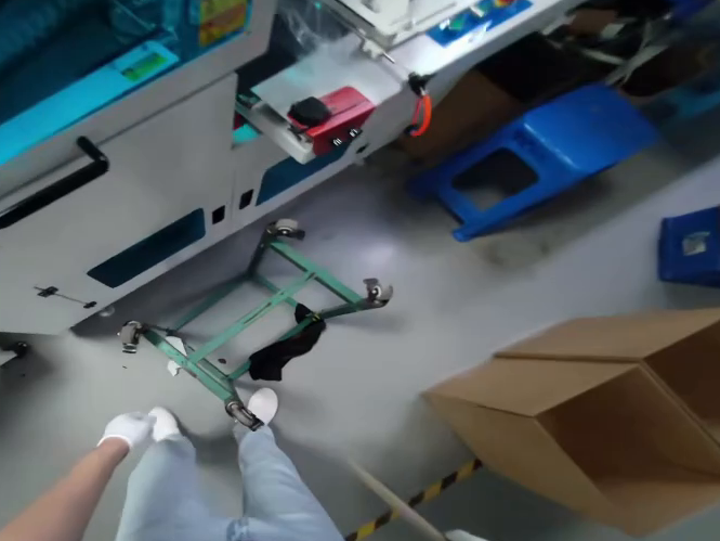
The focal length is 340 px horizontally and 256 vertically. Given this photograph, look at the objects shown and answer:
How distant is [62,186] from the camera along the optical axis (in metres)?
0.36

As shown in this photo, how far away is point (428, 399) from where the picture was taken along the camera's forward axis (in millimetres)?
1445

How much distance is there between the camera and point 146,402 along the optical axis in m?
1.05

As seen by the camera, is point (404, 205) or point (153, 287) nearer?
point (153, 287)

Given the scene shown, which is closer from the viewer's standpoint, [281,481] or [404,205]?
[281,481]

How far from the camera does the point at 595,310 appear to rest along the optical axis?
2.12 meters

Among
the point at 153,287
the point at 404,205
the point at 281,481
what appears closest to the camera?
the point at 281,481

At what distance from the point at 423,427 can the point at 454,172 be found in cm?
128.1

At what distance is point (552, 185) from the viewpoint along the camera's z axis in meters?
1.48

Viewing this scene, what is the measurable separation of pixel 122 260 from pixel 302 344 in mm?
782

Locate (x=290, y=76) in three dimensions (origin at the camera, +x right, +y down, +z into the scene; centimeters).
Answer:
(-12.2, -42.4, 64.8)

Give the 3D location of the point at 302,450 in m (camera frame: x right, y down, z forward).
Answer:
(-0.175, 0.896, 1.219)

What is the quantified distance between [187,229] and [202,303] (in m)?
0.46

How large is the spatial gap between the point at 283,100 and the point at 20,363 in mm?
1407

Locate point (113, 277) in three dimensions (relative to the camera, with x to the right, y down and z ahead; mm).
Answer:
(-663, 3, 812)

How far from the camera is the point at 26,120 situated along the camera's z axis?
14.79 inches

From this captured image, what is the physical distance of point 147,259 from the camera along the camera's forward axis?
0.90 m

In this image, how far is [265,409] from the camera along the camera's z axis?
3.737ft

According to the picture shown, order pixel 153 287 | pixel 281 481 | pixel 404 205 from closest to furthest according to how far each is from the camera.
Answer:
pixel 281 481 → pixel 153 287 → pixel 404 205

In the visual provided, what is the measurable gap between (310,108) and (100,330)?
3.679 feet

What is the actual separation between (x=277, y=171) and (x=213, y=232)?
11.32 inches

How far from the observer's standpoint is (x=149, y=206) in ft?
2.25
